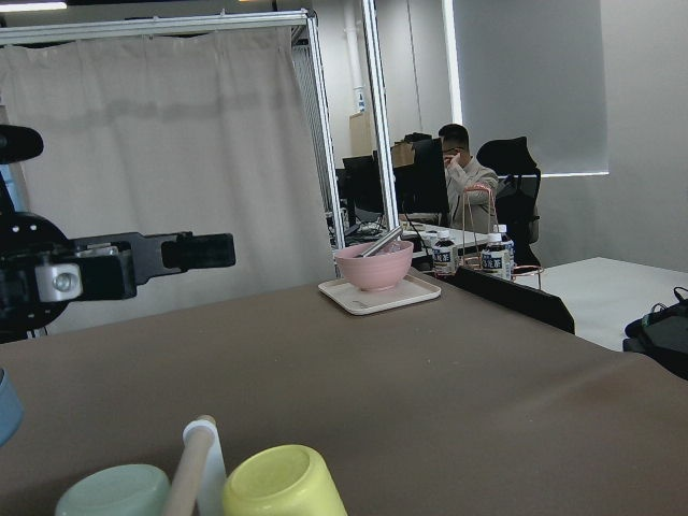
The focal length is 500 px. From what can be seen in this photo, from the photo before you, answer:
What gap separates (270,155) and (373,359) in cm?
132.7

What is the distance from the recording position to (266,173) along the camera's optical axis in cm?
196.4

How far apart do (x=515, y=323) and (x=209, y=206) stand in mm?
1356

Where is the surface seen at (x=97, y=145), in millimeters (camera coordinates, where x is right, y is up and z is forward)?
(-890, 398, 1782)

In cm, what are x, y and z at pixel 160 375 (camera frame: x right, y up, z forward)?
(-32.4, -21.0, 87.3)

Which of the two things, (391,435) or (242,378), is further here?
(242,378)

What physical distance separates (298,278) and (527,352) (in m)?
1.368

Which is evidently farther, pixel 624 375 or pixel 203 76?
pixel 203 76

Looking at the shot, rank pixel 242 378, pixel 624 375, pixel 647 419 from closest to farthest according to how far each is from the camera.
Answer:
pixel 647 419 < pixel 624 375 < pixel 242 378

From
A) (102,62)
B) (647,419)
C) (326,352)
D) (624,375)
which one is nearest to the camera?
(647,419)

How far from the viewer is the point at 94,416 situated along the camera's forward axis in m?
0.748

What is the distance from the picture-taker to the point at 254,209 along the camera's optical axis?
1.963m

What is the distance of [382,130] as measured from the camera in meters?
1.394

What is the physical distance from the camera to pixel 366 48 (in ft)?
4.558

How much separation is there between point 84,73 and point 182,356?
1.305 m

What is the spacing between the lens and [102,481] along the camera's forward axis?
0.866 ft

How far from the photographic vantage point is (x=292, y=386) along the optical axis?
753 mm

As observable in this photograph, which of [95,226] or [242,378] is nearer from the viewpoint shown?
[242,378]

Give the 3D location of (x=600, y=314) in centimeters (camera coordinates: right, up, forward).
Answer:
(58.4, -13.3, 113.8)

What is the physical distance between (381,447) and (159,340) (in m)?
0.685

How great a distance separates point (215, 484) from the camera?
291 millimetres

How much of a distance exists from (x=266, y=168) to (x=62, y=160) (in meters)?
0.717

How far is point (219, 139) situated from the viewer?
1.904 metres
